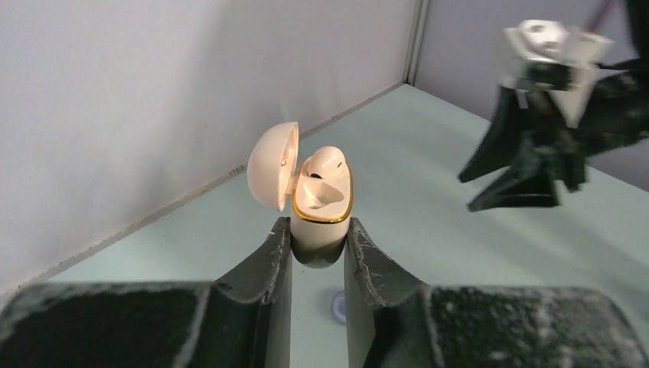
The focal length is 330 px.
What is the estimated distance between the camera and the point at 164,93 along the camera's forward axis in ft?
1.62

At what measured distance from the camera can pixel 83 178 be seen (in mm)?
476

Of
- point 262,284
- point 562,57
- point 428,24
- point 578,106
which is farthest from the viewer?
point 428,24

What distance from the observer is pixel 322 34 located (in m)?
0.65

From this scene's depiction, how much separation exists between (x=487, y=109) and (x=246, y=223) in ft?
2.14

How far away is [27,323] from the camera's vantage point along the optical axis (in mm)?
32

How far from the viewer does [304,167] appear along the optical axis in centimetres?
12.7

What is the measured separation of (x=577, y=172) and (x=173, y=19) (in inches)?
19.95

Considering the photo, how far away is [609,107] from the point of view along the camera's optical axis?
250 millimetres

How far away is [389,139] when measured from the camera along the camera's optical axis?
0.73 meters

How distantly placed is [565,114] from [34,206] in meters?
0.63

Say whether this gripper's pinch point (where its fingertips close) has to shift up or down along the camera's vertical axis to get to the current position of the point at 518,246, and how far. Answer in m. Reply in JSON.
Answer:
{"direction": "down", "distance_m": 0.081}

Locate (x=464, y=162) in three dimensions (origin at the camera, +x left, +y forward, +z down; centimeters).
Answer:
(-28.0, 67.2, -4.4)

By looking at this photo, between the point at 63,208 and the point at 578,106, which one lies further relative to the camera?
the point at 63,208

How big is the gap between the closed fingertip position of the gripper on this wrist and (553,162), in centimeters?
21.3

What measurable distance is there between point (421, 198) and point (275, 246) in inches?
21.00

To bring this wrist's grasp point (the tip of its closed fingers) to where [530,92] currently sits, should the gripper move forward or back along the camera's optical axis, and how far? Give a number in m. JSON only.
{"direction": "forward", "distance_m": 0.108}

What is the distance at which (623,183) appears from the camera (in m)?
0.63

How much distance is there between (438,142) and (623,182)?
0.35m

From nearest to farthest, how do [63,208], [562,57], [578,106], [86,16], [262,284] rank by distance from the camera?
[262,284] < [562,57] < [578,106] < [86,16] < [63,208]

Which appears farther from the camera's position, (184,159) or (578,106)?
(184,159)

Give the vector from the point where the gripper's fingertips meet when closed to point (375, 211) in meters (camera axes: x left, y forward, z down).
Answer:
(-0.087, 0.432, 0.028)

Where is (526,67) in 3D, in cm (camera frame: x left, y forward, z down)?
(-13.0, 21.3, -7.6)

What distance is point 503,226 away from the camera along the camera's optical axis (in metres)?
0.56

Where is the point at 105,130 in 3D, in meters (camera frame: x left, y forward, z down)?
(0.315, 0.464, -0.076)

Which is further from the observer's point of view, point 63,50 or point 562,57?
point 63,50

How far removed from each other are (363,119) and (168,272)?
0.52 meters
